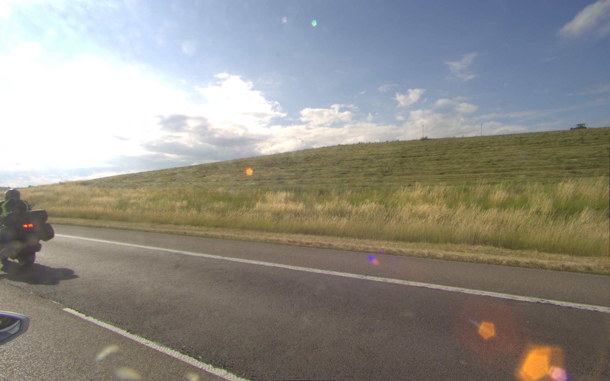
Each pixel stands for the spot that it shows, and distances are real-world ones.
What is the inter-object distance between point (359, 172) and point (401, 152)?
66.1 feet

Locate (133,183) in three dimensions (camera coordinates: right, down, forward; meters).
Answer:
(-32.04, -2.25, 58.03)

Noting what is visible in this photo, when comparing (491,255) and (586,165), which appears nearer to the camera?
(491,255)

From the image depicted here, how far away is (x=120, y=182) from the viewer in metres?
63.3

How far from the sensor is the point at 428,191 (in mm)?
22086

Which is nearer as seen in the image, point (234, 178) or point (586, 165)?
point (586, 165)

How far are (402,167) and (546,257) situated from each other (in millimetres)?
31708

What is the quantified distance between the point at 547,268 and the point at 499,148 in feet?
151

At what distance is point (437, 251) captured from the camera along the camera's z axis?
903 cm

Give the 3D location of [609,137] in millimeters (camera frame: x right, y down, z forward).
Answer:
(41347, -7644, 42463)

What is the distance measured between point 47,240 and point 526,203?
21.4 m

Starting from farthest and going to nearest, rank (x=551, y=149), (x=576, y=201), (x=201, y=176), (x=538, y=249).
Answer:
(x=201, y=176) > (x=551, y=149) > (x=576, y=201) > (x=538, y=249)

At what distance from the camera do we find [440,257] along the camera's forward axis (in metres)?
8.14

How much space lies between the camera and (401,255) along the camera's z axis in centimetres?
865

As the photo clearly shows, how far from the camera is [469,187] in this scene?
80.6 ft

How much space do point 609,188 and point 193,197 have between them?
104 ft

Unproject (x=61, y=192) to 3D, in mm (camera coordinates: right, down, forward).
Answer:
(-39579, -612, 50605)

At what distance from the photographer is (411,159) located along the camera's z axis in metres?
47.0

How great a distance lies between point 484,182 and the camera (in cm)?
2649

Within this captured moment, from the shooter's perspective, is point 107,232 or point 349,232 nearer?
point 349,232

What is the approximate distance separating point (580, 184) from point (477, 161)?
55.5 feet

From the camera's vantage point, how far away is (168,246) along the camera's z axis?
10.3 meters

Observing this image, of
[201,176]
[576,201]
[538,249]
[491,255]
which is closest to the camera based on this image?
[491,255]
